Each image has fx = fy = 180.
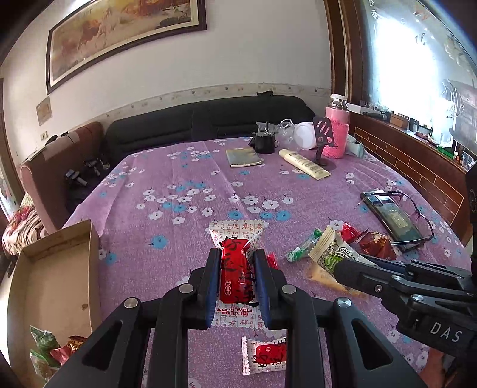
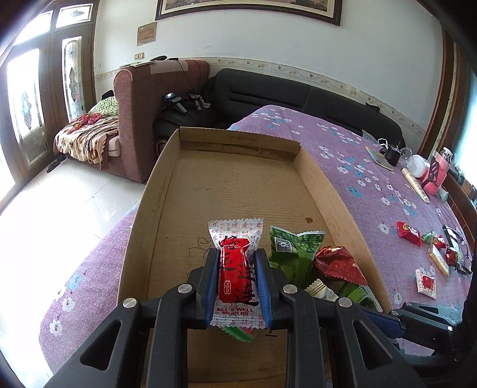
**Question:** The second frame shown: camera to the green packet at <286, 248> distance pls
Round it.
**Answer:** about 0.13 m

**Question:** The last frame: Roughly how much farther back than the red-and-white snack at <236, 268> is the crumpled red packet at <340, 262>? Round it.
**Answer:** about 0.02 m

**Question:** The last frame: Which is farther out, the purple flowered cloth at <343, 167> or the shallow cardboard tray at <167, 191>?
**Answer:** the purple flowered cloth

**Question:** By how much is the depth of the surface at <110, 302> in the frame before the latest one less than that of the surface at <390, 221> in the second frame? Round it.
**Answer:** 0.07 m

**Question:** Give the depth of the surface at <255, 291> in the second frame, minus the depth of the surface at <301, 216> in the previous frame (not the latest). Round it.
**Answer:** -0.18 m

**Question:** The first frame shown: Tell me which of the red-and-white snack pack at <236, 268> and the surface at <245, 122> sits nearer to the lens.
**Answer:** the red-and-white snack pack at <236, 268>

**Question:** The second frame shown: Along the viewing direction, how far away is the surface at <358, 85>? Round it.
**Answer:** about 1.11 m

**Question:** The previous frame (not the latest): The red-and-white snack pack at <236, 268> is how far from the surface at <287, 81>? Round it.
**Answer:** about 1.82 m

